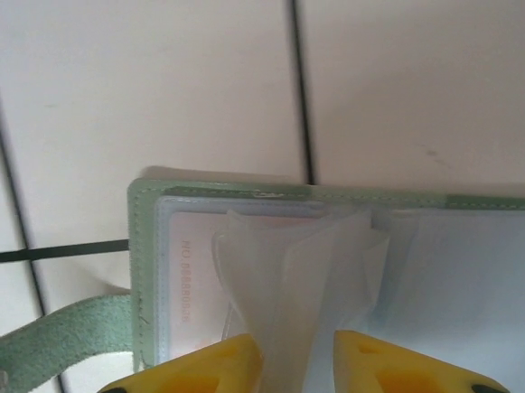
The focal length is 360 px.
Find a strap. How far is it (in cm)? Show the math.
Position in the image: (91, 327)
Endpoints: (48, 315), (70, 365)
Span in the image = √((70 − 48)² + (365 − 315)²) = 55 px
Actual span ≈ 1.9 cm
Distance = focal length × actual span / span in the image = 360 × 1.9 / 55 = 12.4 cm
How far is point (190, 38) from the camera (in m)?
0.11
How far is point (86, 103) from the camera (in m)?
0.11
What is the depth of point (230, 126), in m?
0.11
